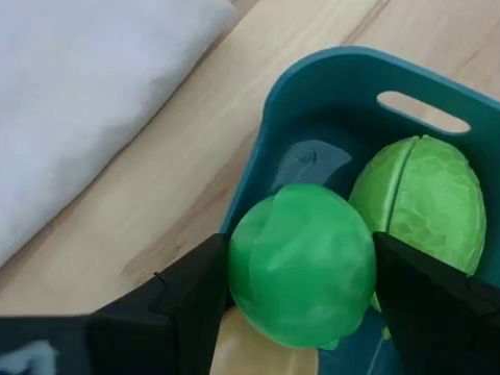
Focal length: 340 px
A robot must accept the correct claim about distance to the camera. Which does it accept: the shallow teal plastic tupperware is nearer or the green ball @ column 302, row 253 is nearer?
the green ball is nearer

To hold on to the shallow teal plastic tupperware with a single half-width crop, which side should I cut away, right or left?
left

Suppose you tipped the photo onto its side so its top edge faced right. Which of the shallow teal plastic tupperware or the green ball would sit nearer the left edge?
the green ball

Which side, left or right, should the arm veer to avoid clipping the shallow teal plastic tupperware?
left

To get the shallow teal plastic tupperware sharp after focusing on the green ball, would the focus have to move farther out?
yes

